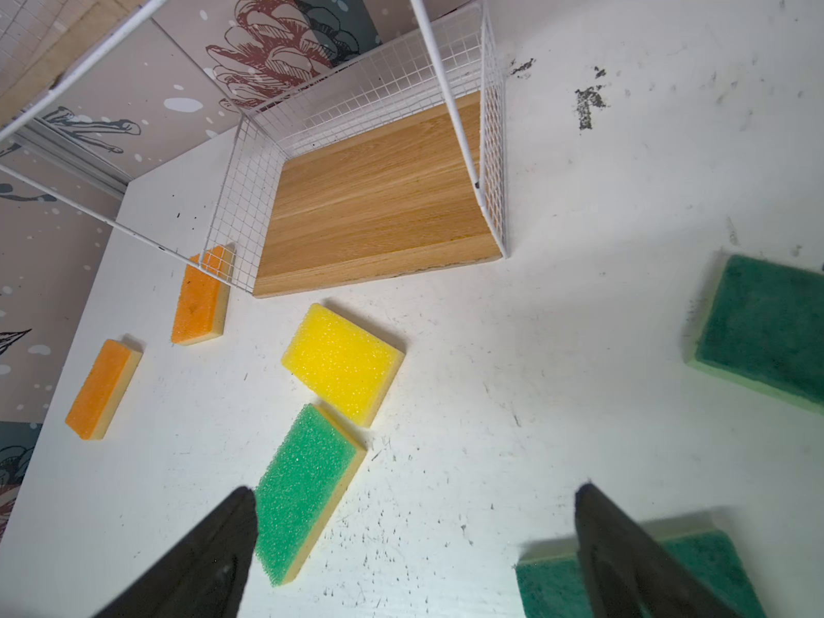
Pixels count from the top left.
1. Say which is nearer to the lens: the dark green sponge located at (552, 588) or the yellow sponge located at (339, 359).
the dark green sponge
2. Tell me how wide the yellow sponge located at (339, 359) is. Answer in inches. A rough figure will do.
3 inches
